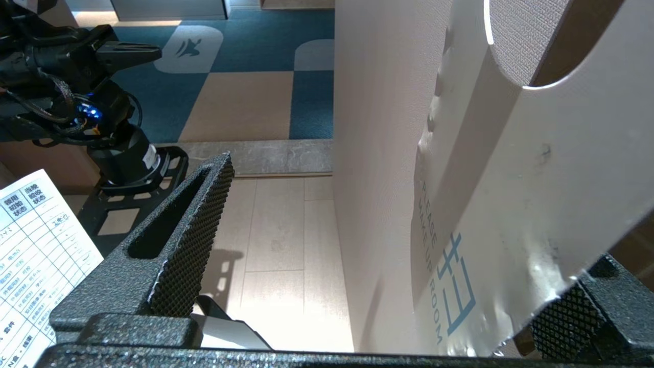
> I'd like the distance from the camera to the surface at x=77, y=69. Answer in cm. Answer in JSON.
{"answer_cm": 40}
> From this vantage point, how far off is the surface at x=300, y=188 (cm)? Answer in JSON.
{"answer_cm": 139}
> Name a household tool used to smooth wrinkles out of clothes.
An iron
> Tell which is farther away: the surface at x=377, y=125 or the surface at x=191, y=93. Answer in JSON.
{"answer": "surface at x=191, y=93"}
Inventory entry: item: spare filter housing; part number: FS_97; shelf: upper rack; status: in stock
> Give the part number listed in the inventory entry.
FS_97
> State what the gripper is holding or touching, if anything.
The gripper appears to have a pale, shiny sign-like piece with blue lettering at its right finger.
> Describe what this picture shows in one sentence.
A view past black textured gripper fingers shows a pale sign-like piece with blue lettering, a printed paper with a grid, a black robotic device, and a floor of light wood and blue and beige carpet.
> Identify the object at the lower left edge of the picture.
It is a white paper printed with a grid or table.
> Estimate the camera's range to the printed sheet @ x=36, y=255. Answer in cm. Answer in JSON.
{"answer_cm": 29}
